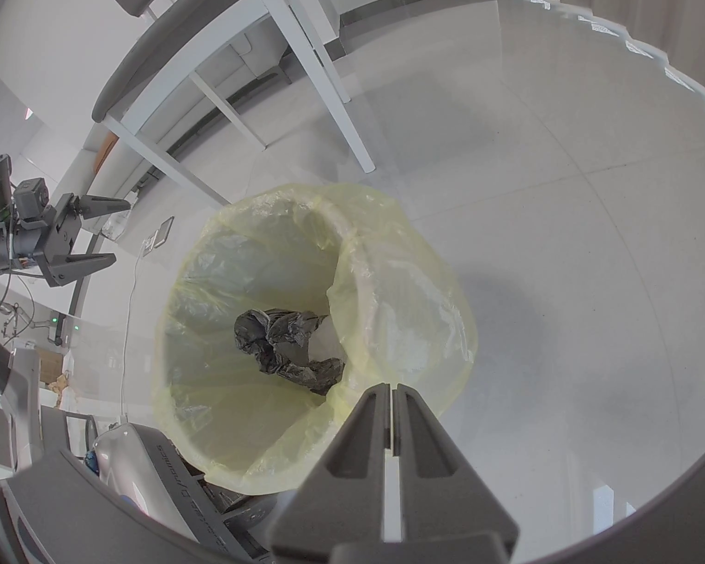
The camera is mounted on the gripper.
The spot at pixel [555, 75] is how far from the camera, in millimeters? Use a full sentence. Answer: The depth of the spot at pixel [555, 75] is 351 millimeters.
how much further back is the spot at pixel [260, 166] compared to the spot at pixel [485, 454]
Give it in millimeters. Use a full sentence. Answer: The spot at pixel [260, 166] sits deeper in the scene than the spot at pixel [485, 454], by 491 millimeters.
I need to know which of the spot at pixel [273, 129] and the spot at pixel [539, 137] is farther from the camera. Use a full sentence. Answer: Of the spot at pixel [273, 129] and the spot at pixel [539, 137], the one with the larger depth is the spot at pixel [273, 129].
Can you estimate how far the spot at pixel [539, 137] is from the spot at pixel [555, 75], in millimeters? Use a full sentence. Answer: The Euclidean distance from the spot at pixel [555, 75] to the spot at pixel [539, 137] measures 309 millimeters.
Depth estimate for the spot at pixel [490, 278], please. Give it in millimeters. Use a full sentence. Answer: Seen from the camera, the spot at pixel [490, 278] lies at a depth of 315 millimeters.
